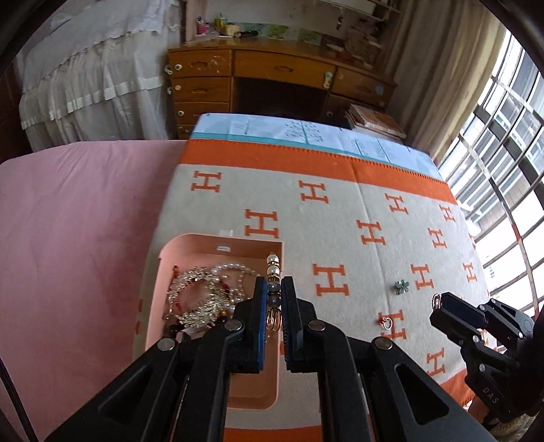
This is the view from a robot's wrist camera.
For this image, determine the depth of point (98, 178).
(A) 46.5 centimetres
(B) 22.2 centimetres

(A)

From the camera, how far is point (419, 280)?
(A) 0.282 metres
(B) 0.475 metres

(A)

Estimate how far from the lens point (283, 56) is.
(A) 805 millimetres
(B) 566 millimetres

(A)

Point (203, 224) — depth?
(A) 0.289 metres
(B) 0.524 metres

(A)

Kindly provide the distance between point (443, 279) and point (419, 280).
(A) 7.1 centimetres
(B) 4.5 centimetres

(A)

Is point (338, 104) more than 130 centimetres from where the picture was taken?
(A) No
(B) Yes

(A)

